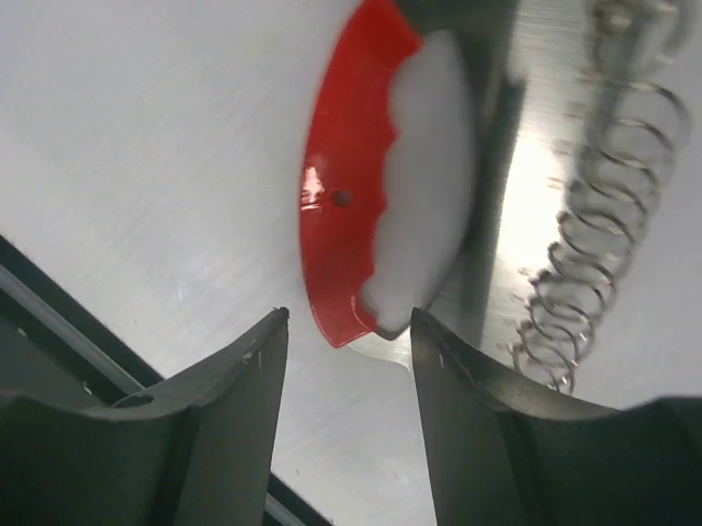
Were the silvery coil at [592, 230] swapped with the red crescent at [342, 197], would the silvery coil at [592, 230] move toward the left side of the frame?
Yes
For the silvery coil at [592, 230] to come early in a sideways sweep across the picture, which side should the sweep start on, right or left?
Right
